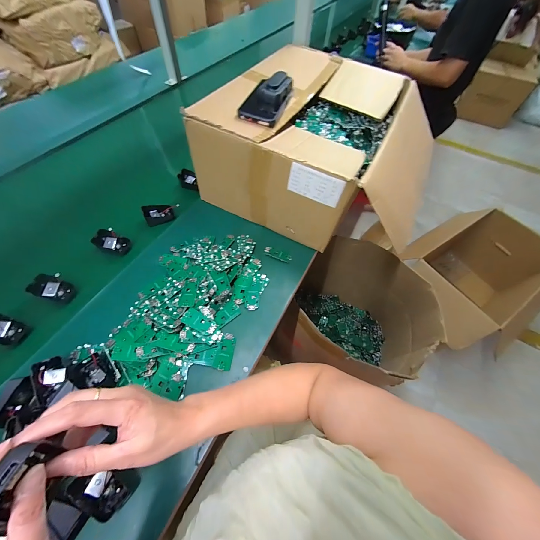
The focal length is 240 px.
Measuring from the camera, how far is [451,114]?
46.26 inches

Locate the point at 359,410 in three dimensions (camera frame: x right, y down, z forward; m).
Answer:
(0.087, 0.137, 0.230)

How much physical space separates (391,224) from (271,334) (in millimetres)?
314

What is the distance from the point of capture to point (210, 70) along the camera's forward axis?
3.905 feet

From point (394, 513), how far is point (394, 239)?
40.5 cm

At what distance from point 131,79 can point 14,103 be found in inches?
34.29

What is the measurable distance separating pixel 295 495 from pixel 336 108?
77.2 centimetres

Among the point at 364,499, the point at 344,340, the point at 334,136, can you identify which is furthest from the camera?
the point at 344,340

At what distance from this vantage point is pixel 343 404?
249mm

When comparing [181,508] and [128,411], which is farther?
[181,508]

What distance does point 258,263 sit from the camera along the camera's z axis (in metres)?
0.54

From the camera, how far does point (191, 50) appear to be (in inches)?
53.75

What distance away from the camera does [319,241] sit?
539mm

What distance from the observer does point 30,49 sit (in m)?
1.33

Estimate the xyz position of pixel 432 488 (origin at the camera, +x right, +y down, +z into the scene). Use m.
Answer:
(0.106, 0.143, 0.154)

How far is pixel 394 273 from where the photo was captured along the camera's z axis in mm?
839

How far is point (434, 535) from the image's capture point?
0.13 m

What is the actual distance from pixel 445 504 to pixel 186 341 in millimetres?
379

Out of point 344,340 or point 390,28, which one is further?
point 390,28

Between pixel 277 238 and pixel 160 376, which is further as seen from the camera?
pixel 277 238

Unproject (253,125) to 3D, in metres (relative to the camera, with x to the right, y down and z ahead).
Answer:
(-0.033, -0.285, 0.465)

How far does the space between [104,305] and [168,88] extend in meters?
1.04

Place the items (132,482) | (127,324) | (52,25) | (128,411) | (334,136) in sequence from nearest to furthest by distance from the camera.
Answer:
(128,411)
(132,482)
(127,324)
(334,136)
(52,25)
